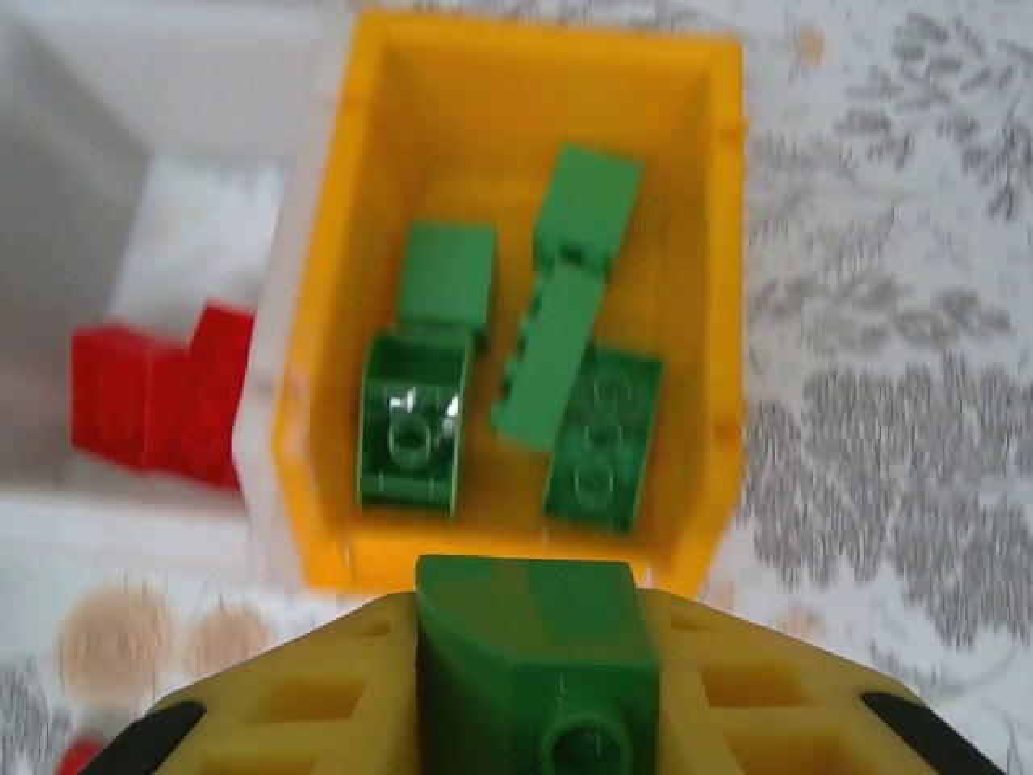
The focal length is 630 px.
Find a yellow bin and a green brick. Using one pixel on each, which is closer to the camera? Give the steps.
Yellow bin: at (307, 404), depth ≈ 16.5 cm
Green brick: at (533, 622), depth ≈ 7.2 cm
Depths: 7.2 < 16.5
Closer to the camera: green brick
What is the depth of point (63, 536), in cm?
19.6
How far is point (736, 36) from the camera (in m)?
0.283
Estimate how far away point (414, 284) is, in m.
0.217
